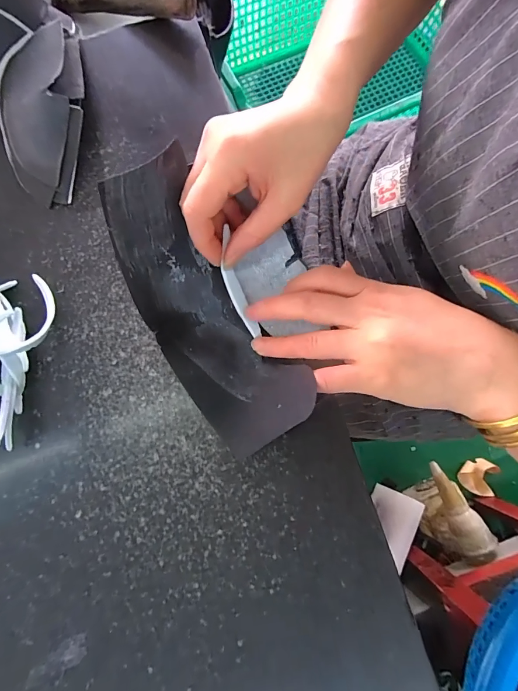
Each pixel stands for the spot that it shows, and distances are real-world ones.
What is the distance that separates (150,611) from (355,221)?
1.172 ft

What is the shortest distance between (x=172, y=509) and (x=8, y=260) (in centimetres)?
22.3

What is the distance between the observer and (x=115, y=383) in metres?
0.243

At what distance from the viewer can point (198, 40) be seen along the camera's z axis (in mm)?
300

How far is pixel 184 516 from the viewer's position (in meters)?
0.231

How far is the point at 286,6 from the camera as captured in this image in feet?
2.034

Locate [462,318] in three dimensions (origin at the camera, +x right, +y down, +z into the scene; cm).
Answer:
(11.7, -1.7, 20.4)

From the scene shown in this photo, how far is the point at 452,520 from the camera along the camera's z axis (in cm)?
82.1

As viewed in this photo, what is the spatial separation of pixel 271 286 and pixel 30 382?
0.187 m

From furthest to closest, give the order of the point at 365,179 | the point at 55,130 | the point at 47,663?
1. the point at 365,179
2. the point at 55,130
3. the point at 47,663

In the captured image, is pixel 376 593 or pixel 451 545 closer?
pixel 376 593

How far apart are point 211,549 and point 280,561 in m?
0.045

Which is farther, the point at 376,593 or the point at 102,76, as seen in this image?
the point at 102,76

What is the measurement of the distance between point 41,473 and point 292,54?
86.2cm

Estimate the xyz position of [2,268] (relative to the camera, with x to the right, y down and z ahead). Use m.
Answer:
(-0.199, -0.060, 0.252)

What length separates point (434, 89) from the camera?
20.9cm

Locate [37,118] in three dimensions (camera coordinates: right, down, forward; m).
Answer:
(-0.175, -0.179, 0.251)

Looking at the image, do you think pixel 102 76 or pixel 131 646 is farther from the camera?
pixel 102 76

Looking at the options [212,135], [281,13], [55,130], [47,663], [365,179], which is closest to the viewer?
[212,135]

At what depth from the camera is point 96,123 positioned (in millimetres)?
277

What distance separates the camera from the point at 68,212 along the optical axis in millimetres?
262

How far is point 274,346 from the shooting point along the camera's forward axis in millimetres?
237

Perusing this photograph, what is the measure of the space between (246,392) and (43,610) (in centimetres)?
18.4
